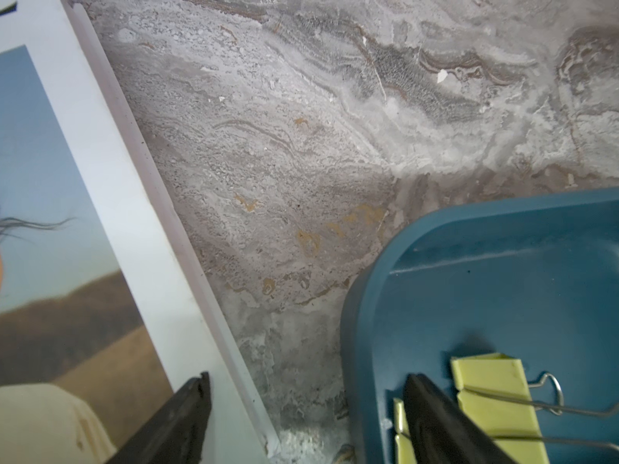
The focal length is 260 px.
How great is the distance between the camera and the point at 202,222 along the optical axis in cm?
14.5

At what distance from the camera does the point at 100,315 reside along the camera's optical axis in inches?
3.69

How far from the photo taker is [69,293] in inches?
3.69

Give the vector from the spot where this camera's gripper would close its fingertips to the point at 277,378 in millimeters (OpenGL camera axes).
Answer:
(-16, -21, -40)

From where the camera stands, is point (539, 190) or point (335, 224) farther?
point (539, 190)

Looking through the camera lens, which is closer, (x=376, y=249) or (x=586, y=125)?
(x=376, y=249)

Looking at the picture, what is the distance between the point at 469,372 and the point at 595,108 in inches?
8.79

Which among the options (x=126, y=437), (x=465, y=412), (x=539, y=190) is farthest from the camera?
(x=539, y=190)

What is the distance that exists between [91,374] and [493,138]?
0.826ft

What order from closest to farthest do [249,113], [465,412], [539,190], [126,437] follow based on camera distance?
[126,437], [465,412], [249,113], [539,190]

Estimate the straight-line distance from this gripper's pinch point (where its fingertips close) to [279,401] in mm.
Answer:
52

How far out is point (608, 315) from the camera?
0.166 metres

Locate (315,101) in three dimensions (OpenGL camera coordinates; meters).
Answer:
(0.004, 0.080, -0.169)

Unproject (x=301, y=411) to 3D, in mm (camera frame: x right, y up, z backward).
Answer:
(-4, -87, -134)

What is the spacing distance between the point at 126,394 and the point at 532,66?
0.314 meters

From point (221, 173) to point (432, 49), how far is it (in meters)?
0.175

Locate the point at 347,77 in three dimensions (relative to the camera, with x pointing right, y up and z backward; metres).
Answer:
(0.026, 0.098, -0.176)

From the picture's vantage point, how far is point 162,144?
0.489ft

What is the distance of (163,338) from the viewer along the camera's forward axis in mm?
95

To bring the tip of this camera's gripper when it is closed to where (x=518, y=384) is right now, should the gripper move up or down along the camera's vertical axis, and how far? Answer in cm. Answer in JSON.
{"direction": "down", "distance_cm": 2.1}

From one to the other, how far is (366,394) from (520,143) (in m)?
0.201

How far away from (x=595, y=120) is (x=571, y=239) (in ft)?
0.337

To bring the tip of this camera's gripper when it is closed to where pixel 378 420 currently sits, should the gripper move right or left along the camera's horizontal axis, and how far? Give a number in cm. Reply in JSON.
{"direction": "right", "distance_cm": 2.1}

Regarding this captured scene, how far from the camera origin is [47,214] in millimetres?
97

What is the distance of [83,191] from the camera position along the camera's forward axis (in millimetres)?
100

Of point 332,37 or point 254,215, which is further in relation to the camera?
point 332,37

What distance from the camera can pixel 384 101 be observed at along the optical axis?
0.579ft
